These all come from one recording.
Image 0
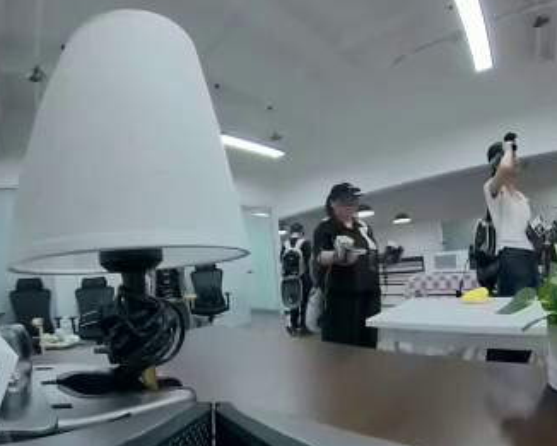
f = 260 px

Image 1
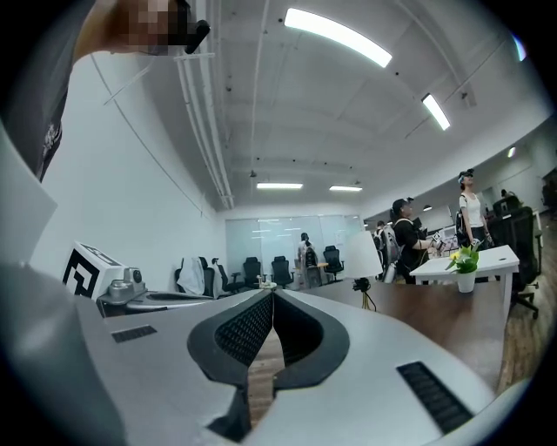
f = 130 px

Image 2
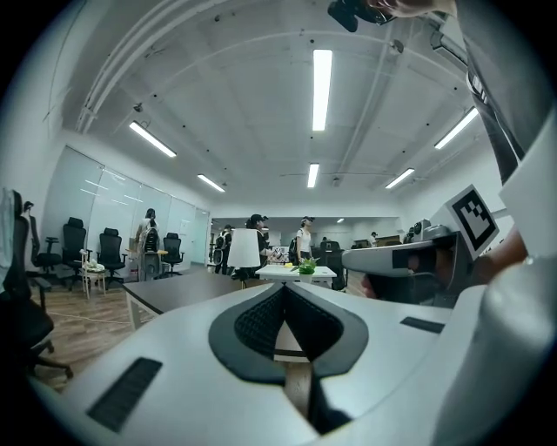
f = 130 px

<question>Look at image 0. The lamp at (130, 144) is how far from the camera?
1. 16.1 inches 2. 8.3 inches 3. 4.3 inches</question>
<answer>3. 4.3 inches</answer>
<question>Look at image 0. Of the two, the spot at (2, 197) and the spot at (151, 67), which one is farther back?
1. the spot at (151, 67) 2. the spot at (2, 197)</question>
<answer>2. the spot at (2, 197)</answer>
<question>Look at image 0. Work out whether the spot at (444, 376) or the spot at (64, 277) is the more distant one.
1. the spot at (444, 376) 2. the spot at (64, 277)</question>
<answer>2. the spot at (64, 277)</answer>
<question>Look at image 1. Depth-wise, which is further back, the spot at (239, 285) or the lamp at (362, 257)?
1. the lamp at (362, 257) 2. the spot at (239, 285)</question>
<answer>2. the spot at (239, 285)</answer>
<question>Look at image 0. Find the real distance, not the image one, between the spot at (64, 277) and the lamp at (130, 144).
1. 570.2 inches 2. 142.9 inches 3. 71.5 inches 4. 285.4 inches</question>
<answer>2. 142.9 inches</answer>
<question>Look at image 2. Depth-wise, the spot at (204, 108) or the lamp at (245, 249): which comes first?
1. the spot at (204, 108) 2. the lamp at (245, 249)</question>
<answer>2. the lamp at (245, 249)</answer>
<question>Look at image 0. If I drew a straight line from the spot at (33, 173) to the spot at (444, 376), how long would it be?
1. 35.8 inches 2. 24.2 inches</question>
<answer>2. 24.2 inches</answer>
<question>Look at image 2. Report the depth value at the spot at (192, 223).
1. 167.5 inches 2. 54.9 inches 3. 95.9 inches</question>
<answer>1. 167.5 inches</answer>
